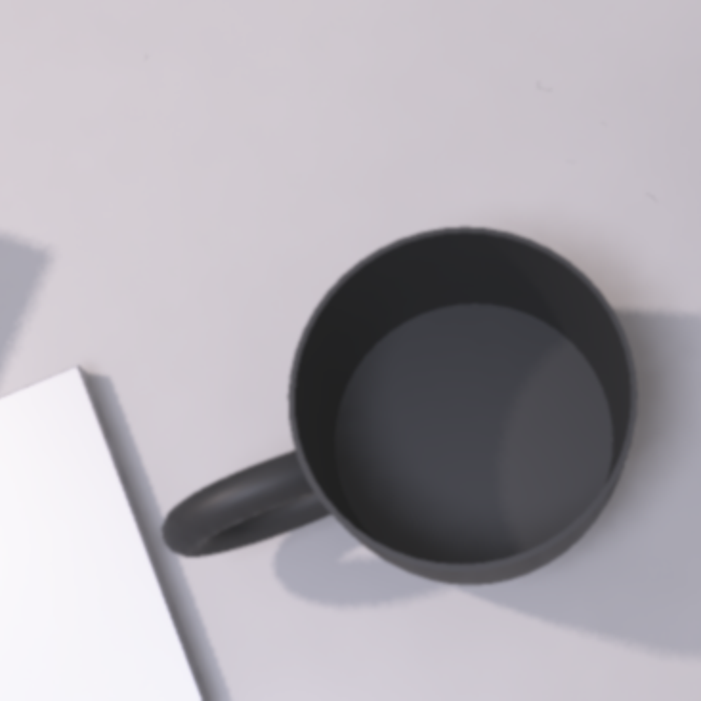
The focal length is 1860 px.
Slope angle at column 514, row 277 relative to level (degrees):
88 degrees
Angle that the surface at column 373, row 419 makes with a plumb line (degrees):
90 degrees
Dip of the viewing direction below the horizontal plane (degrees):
76 degrees
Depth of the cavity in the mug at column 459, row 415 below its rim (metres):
0.053 m
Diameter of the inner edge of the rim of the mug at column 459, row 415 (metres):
0.069 m
